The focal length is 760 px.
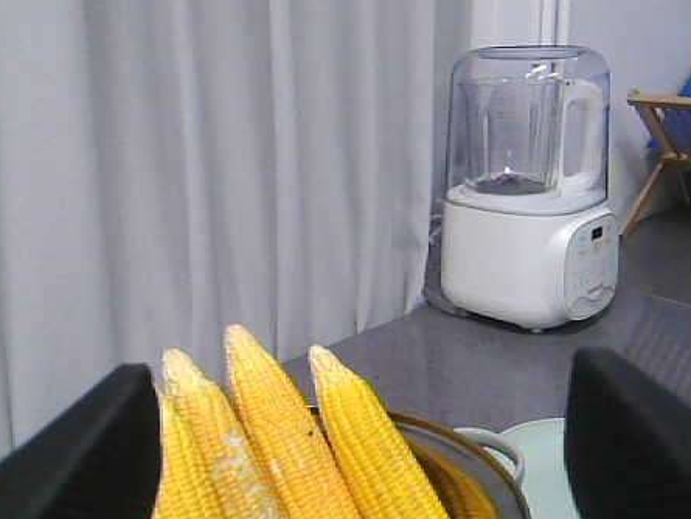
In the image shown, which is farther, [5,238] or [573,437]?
[5,238]

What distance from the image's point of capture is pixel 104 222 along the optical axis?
759mm

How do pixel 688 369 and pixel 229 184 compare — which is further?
pixel 688 369

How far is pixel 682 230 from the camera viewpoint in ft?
4.733

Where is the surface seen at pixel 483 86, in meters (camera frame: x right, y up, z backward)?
(0.181, 0.228, -0.996)

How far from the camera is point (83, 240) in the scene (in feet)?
2.414

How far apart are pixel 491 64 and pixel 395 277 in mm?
314

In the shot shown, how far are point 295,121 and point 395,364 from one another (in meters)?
0.316

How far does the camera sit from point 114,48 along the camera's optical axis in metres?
0.728

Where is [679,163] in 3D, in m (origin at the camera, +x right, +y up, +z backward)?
(0.621, 0.178, -1.418)

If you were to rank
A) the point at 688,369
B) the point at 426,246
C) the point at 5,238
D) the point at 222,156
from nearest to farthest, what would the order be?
1. the point at 5,238
2. the point at 222,156
3. the point at 688,369
4. the point at 426,246

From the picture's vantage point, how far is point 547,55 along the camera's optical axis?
97.4 centimetres

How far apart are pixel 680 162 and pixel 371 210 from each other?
72.3 cm

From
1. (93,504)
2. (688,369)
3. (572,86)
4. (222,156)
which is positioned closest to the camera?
(93,504)

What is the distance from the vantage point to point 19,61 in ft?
2.187

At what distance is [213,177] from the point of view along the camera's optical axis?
0.833 m

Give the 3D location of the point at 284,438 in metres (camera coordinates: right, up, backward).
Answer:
(-0.039, -0.116, -0.508)

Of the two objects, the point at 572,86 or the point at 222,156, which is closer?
the point at 222,156

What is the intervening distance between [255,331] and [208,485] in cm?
48.1

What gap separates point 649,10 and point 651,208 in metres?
0.381

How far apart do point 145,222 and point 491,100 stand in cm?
47.6

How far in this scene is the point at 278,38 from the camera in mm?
832

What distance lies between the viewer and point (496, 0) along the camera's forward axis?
109.3 centimetres
